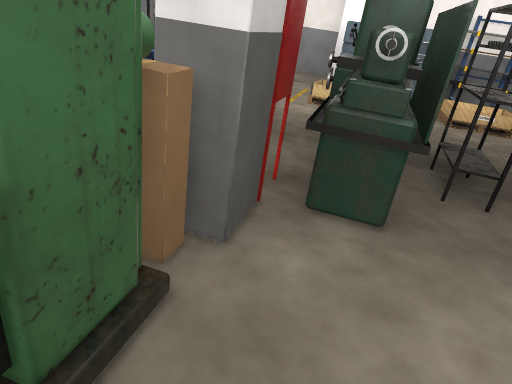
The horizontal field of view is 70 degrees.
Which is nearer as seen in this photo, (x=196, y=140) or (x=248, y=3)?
(x=248, y=3)

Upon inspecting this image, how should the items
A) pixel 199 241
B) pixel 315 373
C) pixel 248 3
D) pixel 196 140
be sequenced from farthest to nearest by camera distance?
pixel 199 241 → pixel 196 140 → pixel 248 3 → pixel 315 373

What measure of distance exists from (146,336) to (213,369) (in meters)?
0.322

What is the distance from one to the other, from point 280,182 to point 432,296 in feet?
4.974

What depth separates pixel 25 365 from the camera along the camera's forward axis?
1108 millimetres

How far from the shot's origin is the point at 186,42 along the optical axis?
1.797m

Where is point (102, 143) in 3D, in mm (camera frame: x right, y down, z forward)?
(-487, -154, 1151)

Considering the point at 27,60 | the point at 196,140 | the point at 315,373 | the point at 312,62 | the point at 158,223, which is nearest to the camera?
the point at 27,60

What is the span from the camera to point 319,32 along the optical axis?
9719 mm

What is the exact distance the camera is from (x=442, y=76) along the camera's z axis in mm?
2300

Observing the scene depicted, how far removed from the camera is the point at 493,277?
2.280 m

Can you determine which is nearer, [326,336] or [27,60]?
[27,60]

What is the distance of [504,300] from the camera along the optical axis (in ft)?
6.838

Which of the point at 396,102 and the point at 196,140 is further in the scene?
the point at 396,102

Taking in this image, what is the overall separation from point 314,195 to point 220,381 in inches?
62.48

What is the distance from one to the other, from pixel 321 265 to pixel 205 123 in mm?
1056

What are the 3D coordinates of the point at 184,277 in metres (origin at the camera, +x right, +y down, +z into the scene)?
(-0.372, 0.445, 1.889)

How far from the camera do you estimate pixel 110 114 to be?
1152 mm

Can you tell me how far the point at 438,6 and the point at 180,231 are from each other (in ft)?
30.909

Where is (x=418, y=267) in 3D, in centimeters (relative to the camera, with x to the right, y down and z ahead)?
(101.4, 47.1, 226.6)

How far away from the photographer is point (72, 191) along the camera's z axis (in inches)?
42.44

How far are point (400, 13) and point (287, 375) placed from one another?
3290 mm

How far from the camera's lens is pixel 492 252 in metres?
2.561
